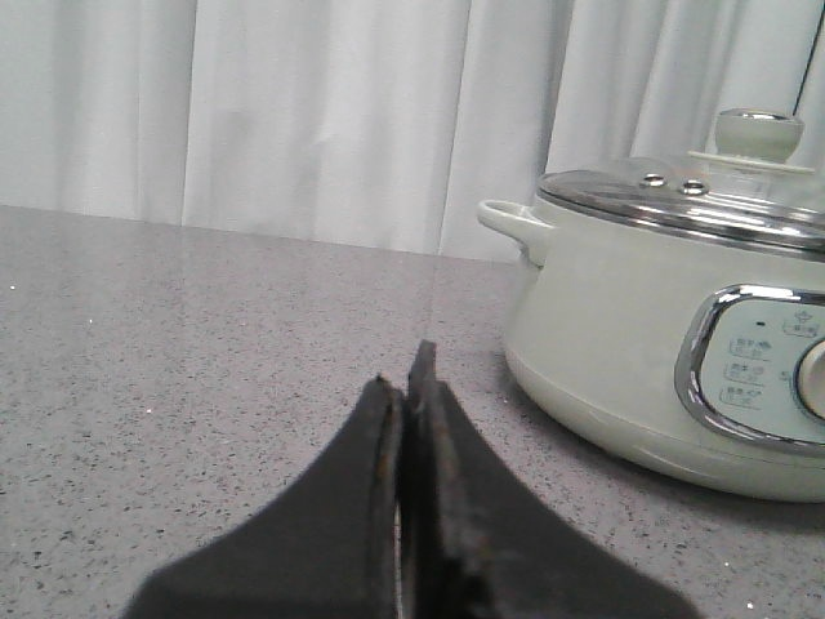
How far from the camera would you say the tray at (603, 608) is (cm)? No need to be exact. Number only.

no tray in view

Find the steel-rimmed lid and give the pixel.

(696, 199)

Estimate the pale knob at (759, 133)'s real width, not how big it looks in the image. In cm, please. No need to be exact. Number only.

3

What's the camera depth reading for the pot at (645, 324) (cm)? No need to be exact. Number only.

31

